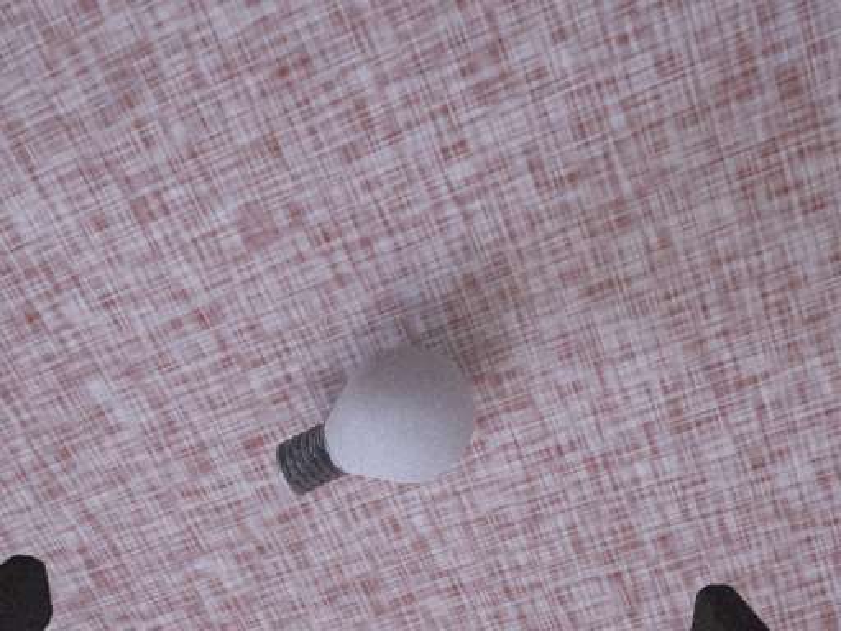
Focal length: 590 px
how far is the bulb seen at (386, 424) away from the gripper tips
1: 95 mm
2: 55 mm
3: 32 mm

2

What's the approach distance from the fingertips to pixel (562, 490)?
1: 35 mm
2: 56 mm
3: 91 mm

3

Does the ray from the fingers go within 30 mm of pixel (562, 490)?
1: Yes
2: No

2

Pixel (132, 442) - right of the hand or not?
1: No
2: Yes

1

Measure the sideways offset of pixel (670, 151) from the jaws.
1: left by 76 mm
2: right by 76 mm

2

